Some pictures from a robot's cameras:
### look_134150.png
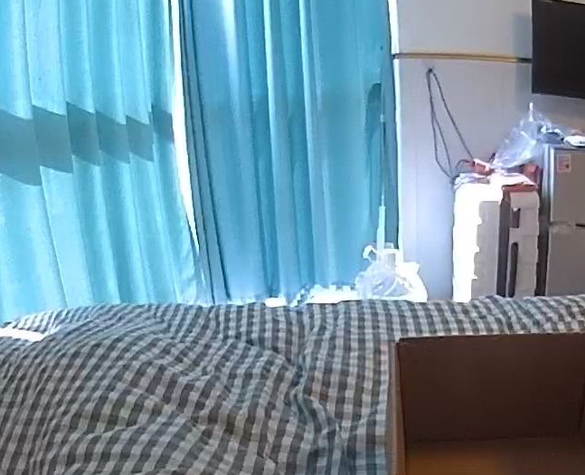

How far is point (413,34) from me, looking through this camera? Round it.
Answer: 7 feet
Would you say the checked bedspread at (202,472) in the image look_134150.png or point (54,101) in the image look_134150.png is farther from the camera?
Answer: point (54,101) in the image look_134150.png
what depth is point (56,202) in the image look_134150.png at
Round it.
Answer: 5 feet
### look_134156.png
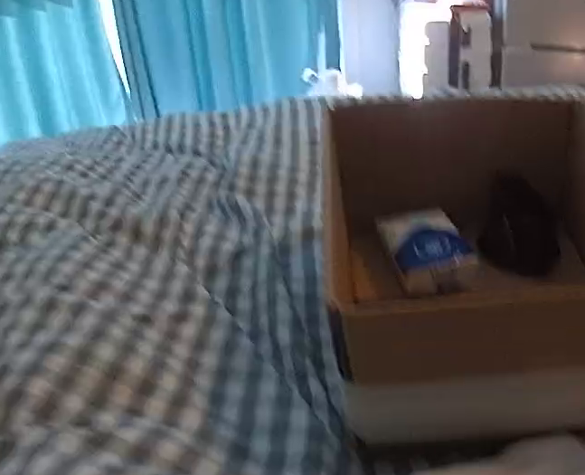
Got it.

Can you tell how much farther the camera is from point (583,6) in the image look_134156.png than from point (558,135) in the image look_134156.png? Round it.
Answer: 5 feet
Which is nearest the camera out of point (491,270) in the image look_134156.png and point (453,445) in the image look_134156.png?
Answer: point (453,445) in the image look_134156.png
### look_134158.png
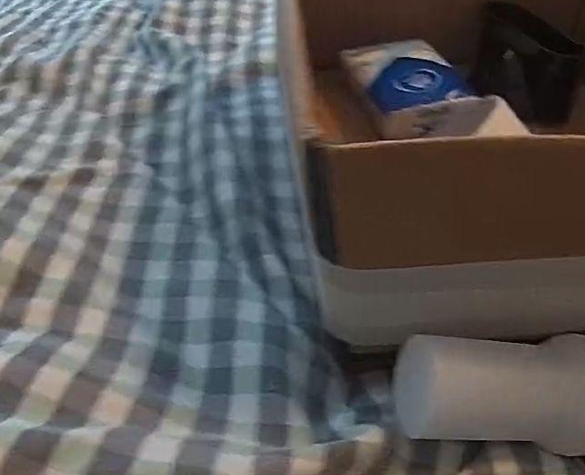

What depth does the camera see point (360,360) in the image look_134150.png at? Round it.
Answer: 2 feet
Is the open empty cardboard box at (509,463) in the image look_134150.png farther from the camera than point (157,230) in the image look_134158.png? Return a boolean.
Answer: true
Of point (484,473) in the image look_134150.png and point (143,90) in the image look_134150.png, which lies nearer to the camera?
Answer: point (484,473) in the image look_134150.png
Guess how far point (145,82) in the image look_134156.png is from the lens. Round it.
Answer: 8 feet
